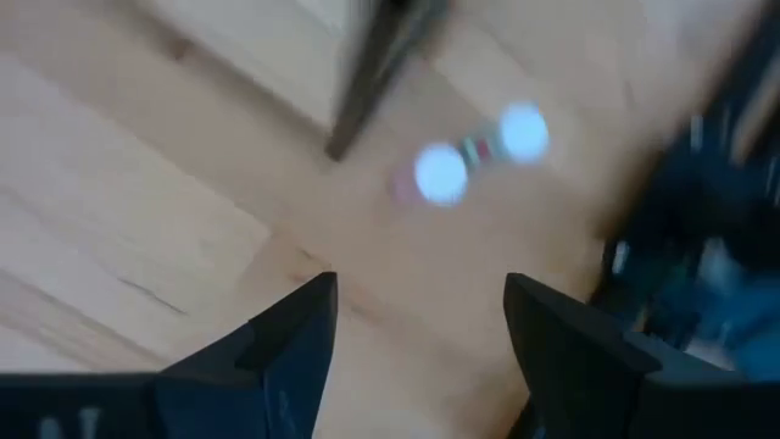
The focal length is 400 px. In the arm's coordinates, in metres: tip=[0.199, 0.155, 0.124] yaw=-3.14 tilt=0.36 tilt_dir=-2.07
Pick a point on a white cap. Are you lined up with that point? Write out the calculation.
White cap: at (440, 165)
Spot straight below the gripper: (367, 240)
Offset right in the image ≈ 0.028 m
Offset up in the image ≈ 0.041 m
Image right, in the arm's axes = (cos(yaw), sin(yaw)) = (cos(-3.14), sin(-3.14)) = (-1.000, -0.002)
Image up, in the arm's axes = (-sin(yaw), cos(yaw)) = (0.002, -1.000)
Move = offset right × image right + offset up × image up = 0.028 × (-1.000, -0.002) + 0.041 × (0.002, -1.000) = (-0.028, -0.041) m
New position = tip + move = (0.199, 0.155) + (-0.028, -0.041) = (0.171, 0.114) m
Distance to move = √((-0.028)² + (-0.041)²) = 0.050 m
Lined up (within 0.02 m)? 0.050 ≥ 0.02, so no
